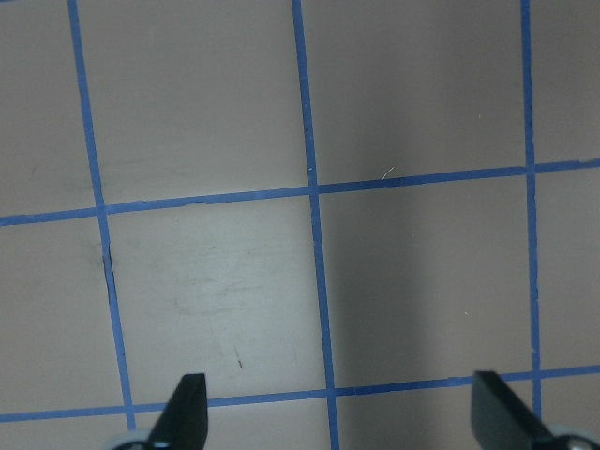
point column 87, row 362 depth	51.1 centimetres.
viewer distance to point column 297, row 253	49.4 centimetres.
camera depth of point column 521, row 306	49.7 centimetres.
